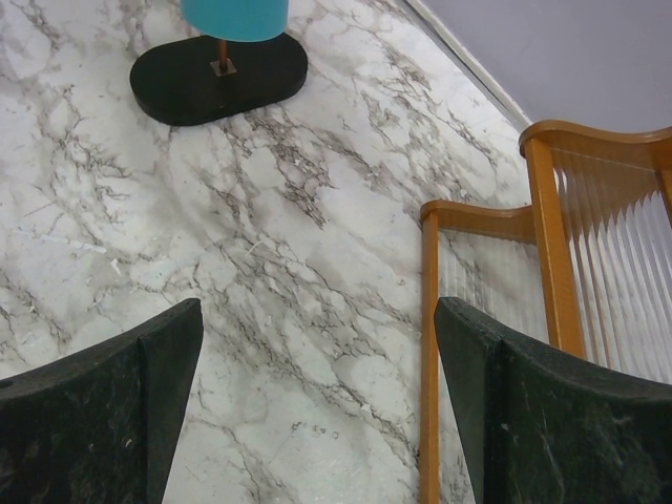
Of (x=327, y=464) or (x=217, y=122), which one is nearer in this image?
(x=327, y=464)

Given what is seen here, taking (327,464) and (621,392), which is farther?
(327,464)

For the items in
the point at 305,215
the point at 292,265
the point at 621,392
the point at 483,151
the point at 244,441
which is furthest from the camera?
the point at 483,151

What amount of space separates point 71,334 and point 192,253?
0.416ft

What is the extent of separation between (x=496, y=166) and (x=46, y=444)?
1.813ft

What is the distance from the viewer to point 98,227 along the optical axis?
1.348ft

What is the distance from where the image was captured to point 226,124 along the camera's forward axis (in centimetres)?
49.2

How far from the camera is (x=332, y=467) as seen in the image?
1.164 feet

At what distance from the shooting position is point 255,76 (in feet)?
1.678

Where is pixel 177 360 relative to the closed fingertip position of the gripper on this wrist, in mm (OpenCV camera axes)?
(-41, 14, -25)

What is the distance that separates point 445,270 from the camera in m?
0.456

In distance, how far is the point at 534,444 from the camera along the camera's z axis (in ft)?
0.257

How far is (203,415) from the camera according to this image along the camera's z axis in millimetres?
356

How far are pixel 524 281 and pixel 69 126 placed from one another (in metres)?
0.538

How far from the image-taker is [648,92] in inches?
18.29

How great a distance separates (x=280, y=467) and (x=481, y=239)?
322mm

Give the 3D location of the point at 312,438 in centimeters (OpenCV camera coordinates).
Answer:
(-2.3, 16.2, 36.2)

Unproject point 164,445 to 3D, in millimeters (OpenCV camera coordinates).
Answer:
(-48, 53, 114)

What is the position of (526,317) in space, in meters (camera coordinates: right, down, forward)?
(0.205, 0.069, 0.448)

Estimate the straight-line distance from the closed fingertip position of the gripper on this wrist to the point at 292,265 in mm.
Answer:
283

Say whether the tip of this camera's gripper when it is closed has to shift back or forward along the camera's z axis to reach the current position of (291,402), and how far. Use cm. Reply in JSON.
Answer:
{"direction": "forward", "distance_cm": 22.3}

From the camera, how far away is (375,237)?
0.460 metres

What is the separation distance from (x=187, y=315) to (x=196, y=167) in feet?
1.193

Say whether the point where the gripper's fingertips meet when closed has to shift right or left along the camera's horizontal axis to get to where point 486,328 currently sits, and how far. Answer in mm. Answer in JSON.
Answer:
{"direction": "right", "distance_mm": 46}

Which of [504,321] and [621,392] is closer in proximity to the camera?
[621,392]

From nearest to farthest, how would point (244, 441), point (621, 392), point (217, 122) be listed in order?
1. point (621, 392)
2. point (244, 441)
3. point (217, 122)

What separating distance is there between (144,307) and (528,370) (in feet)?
1.232
